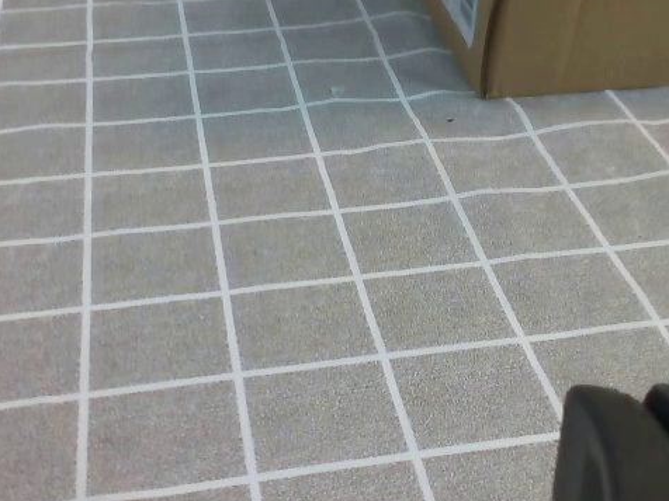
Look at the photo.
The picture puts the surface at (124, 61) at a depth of 420 mm.
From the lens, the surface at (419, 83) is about 411 mm away.
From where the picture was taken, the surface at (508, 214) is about 338 mm away.
